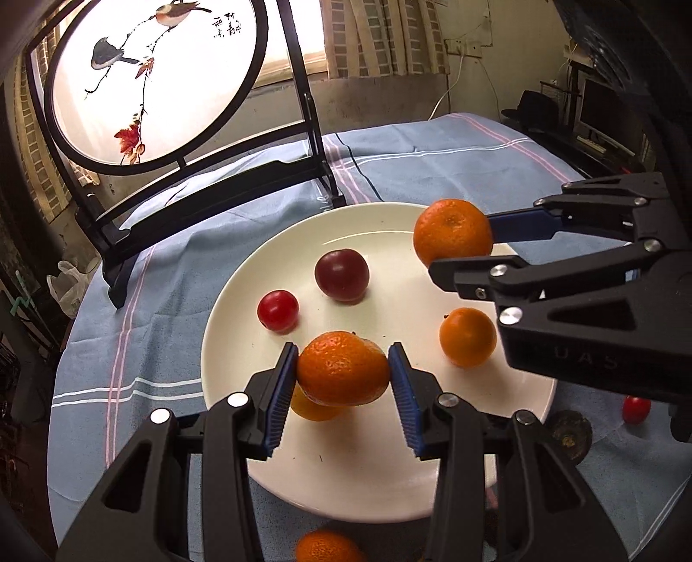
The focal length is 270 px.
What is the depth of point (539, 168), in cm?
32.1
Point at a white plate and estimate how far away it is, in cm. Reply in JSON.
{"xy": [355, 476], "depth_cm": 12.5}
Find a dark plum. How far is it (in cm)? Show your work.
Location: (342, 275)
Endpoints: (314, 276), (370, 276)
Size in pixels = 370 − 314 = 56 px
Actual size ≈ 4.2 cm
Depth = focal length × actual size / size in pixels = 270 × 4.2 / 56 = 20.2 cm
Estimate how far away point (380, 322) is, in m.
0.199
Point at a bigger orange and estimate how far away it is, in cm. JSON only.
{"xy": [452, 231], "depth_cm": 12.3}
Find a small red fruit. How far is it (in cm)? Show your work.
Location: (278, 310)
Endpoints: (277, 289), (277, 333)
Size in pixels = 333 − 289 = 44 px
Actual size ≈ 3.3 cm
Depth = focal length × actual size / size in pixels = 270 × 3.3 / 44 = 20.2 cm
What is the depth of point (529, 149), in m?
0.359
